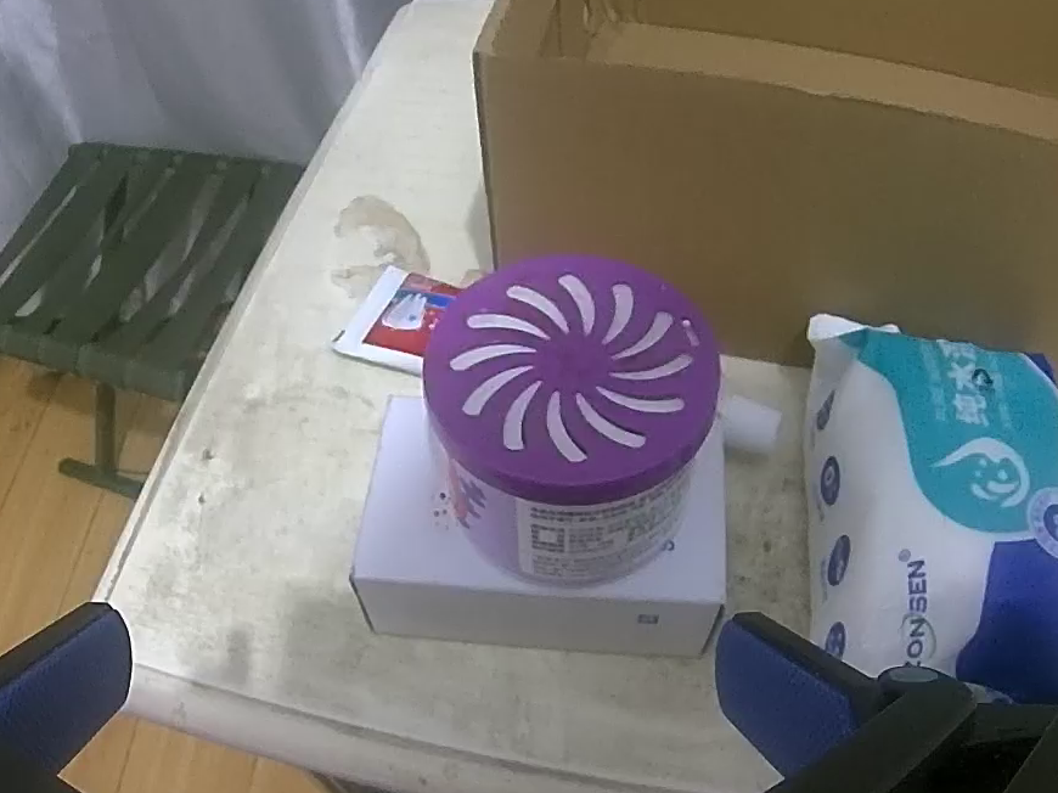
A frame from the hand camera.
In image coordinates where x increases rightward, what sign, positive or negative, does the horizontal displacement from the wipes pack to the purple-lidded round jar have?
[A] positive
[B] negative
B
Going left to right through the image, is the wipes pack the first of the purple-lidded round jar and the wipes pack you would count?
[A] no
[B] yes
A
